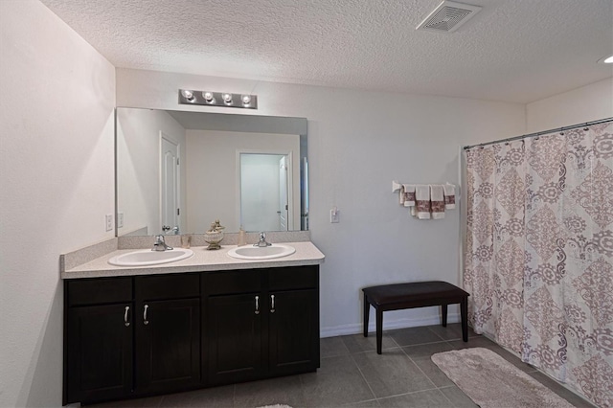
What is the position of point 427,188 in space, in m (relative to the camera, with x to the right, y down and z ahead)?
(1.21, -0.16, 2.71)

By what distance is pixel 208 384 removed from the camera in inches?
71.8

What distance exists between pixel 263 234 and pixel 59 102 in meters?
1.57

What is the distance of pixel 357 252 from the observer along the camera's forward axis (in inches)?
104

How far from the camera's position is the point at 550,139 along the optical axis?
196cm

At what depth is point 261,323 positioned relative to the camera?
1.89 metres

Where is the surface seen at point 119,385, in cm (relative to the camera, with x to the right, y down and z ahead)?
(-118, 115, 171)

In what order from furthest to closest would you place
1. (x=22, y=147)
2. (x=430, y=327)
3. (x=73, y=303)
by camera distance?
(x=430, y=327), (x=73, y=303), (x=22, y=147)

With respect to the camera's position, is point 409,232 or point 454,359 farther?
point 409,232

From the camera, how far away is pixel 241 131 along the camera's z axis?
238 centimetres

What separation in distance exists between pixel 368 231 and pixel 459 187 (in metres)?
1.12

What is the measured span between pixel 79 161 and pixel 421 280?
3.04m

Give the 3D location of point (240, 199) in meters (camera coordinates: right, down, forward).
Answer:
(-0.58, -0.04, 2.39)

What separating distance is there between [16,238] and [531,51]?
3.31 meters

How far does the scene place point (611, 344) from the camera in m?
1.64

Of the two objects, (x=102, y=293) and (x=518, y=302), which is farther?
(x=518, y=302)

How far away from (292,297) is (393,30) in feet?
6.16

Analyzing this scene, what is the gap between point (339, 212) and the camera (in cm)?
260

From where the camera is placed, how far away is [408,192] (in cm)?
266

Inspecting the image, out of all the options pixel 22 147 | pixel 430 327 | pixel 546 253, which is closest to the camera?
pixel 22 147

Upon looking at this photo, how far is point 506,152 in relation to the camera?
91.3 inches

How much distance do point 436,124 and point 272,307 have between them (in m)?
2.40

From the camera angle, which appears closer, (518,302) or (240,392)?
(240,392)
